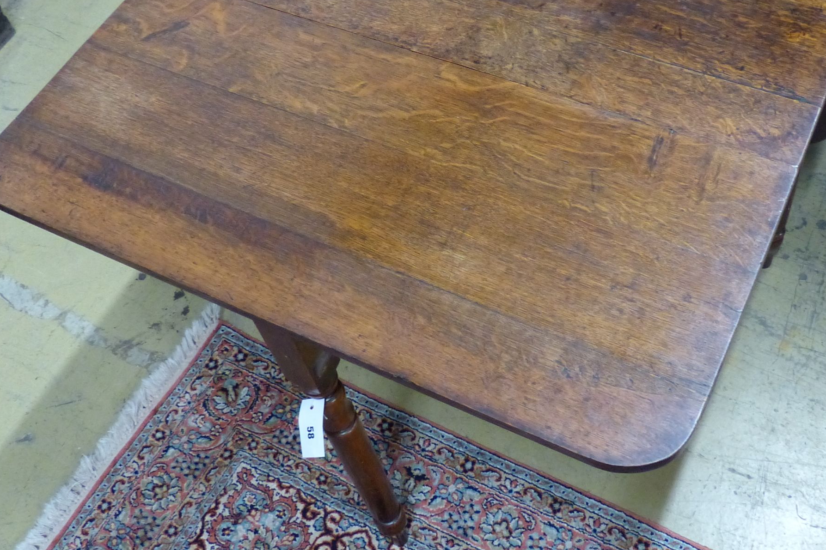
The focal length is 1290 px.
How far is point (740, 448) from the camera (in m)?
1.947
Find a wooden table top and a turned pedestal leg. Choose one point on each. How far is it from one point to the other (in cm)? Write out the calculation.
Wooden table top: at (458, 125), depth ≈ 154.0 cm
Turned pedestal leg: at (338, 425), depth ≈ 167.0 cm
Difference across the image ≈ 41.5 cm
Depth difference = 167.0 - 154.0 = 13.0 cm
Distance = √(difference across the image² + depth difference²) = √(41.5² + 13.0²) = 43.5 cm
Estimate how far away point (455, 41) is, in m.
1.623
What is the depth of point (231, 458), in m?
2.006
